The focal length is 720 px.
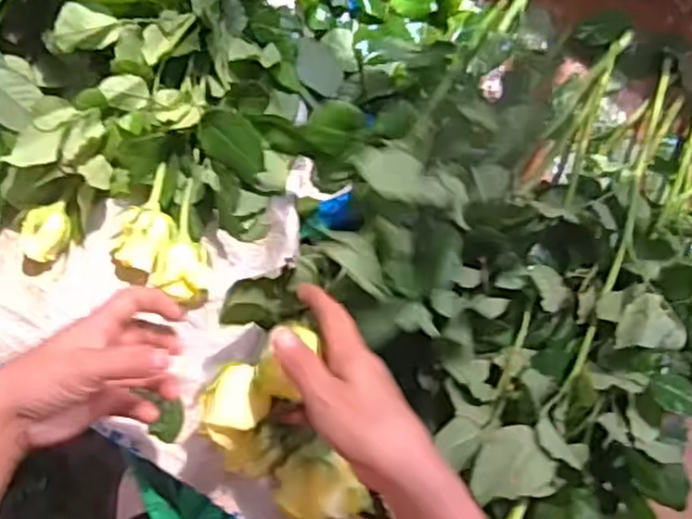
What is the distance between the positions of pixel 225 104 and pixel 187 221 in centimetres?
9.9

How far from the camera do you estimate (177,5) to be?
55.3cm

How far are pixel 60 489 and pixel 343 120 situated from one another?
3.433 ft

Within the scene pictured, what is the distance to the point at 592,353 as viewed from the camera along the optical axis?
21.16 inches

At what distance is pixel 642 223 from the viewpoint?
0.592 m

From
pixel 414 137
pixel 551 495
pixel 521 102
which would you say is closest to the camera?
pixel 551 495

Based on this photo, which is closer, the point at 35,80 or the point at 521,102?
the point at 35,80

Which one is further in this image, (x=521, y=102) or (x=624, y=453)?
(x=521, y=102)

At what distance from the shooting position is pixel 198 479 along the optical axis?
1.681ft

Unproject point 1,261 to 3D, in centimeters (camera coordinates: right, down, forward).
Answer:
(-26.5, 0.2, 54.3)

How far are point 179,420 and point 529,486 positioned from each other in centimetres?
25.3

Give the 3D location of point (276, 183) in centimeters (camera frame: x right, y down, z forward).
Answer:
(-5.5, -5.9, 57.5)

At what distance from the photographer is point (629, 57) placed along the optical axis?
688 mm

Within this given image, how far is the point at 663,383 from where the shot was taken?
0.552 metres

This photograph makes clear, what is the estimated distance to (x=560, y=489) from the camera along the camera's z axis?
468 mm

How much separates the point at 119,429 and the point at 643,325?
37.7 cm

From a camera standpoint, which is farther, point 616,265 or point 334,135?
point 616,265

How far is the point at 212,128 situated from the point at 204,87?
1.79 inches

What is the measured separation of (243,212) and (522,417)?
25.6 cm

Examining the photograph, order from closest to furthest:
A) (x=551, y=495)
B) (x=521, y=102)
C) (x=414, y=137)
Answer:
(x=551, y=495)
(x=414, y=137)
(x=521, y=102)

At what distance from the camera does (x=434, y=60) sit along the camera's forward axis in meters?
0.590

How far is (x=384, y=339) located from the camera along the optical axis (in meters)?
0.459

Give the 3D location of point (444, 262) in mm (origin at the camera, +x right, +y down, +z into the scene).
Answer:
(68, 3, 504)
